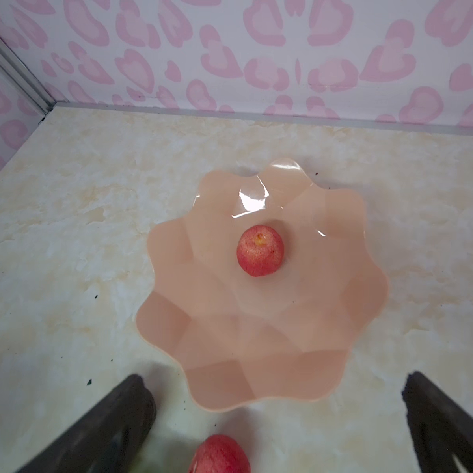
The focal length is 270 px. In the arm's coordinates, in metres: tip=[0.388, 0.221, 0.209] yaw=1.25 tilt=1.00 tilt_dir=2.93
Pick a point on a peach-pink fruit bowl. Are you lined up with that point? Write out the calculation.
Peach-pink fruit bowl: pixel (259, 337)
Going straight down, the gripper lands at: (297, 394)
Gap right in the image: about -0.040 m
Gap up in the image: about 0.051 m
Image right, in the arm's axes = (cos(yaw), sin(yaw)) = (cos(1.25), sin(1.25)) = (0.315, 0.949)
Image up, in the arm's axes = (-sin(yaw), cos(yaw)) = (-0.949, 0.315)
Move = gap right * image right + gap up * image up = -0.040 * (0.315, 0.949) + 0.051 * (-0.949, 0.315) = (-0.061, -0.022) m
New position = tip + move = (0.388, 0.221) + (-0.061, -0.022) = (0.327, 0.199) m
Distance to move = sqrt((-0.061)^2 + (-0.022)^2) = 0.065 m
Lined up (within 0.02 m)? 0.065 >= 0.02, so no
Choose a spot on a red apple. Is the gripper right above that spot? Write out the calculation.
Red apple: pixel (259, 245)
Going straight down, the gripper lands at: (297, 394)
Gap right in the image: about -0.032 m
Gap up in the image: about 0.133 m
Image right, in the arm's axes = (cos(yaw), sin(yaw)) = (cos(1.25), sin(1.25)) = (0.315, 0.949)
Image up, in the arm's axes = (-sin(yaw), cos(yaw)) = (-0.949, 0.315)
Move = gap right * image right + gap up * image up = -0.032 * (0.315, 0.949) + 0.133 * (-0.949, 0.315) = (-0.136, 0.012) m
New position = tip + move = (0.388, 0.221) + (-0.136, 0.012) = (0.252, 0.233) m
Distance to move = sqrt((-0.136)^2 + 0.012^2) = 0.137 m
Lined up (within 0.02 m)? 0.137 >= 0.02, so no
